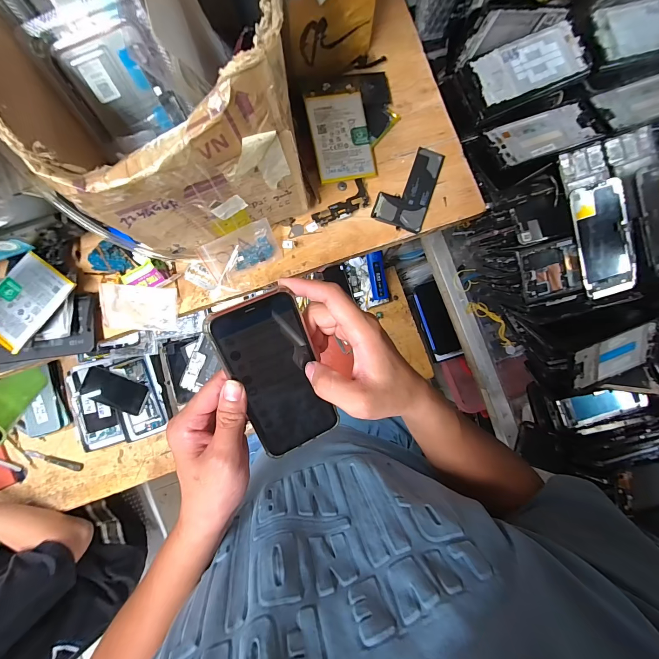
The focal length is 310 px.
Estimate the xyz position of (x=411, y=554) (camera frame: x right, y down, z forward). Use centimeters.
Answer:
(6.0, 16.4, 22.8)

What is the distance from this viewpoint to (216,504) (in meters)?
0.249

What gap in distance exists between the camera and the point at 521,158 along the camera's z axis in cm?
42.4

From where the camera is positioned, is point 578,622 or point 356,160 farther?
point 356,160

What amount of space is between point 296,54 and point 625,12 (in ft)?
1.439

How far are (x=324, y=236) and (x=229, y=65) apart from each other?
19.9 cm

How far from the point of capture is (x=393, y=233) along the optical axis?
362 millimetres

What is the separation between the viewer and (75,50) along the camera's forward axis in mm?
238

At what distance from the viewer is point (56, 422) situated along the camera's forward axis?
2.315 feet

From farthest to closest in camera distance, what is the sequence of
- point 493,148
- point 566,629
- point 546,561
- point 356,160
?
point 493,148, point 356,160, point 546,561, point 566,629

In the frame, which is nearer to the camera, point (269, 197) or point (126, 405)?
point (269, 197)

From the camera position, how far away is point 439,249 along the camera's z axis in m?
0.536

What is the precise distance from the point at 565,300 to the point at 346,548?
44.3 cm

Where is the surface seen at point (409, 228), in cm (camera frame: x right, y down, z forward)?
(9.2, -11.6, 35.8)

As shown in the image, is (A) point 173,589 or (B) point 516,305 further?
(B) point 516,305

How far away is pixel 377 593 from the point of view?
213 mm

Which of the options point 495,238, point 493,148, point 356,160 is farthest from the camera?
point 495,238

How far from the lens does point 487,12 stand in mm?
363

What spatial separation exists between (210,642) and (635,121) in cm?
72.7

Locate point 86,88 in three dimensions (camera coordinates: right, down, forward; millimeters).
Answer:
(-195, -193, 251)

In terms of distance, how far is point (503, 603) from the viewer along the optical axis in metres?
0.190

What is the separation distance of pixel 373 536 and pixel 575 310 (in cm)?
41.2

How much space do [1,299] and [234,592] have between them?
0.364 meters
